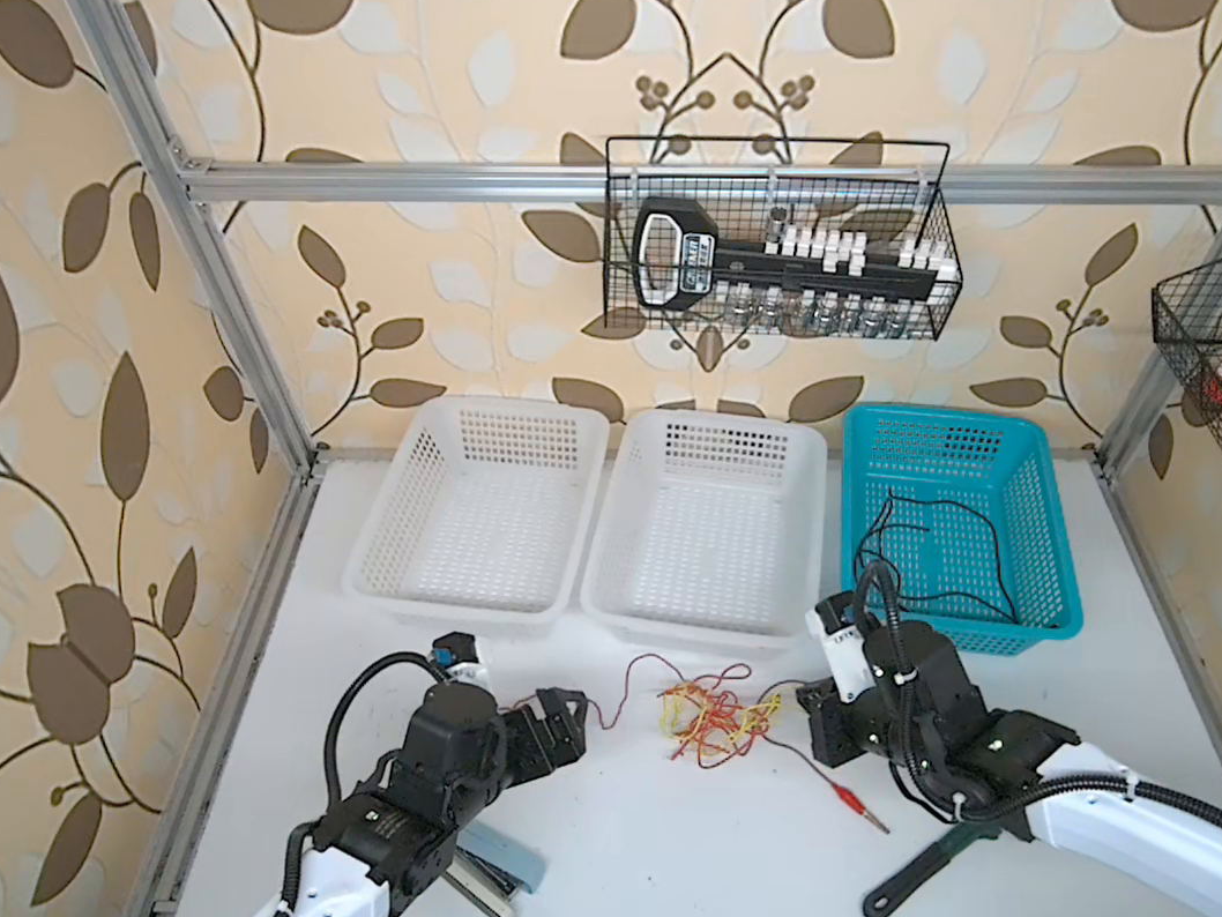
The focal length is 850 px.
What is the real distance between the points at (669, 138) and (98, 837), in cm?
92.0
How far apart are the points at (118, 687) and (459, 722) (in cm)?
46.9
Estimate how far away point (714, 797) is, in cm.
89.6
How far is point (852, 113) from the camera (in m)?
0.882
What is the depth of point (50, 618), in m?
0.779
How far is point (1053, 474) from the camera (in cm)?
106.3
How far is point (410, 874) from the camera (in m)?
0.589
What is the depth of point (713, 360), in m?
1.138
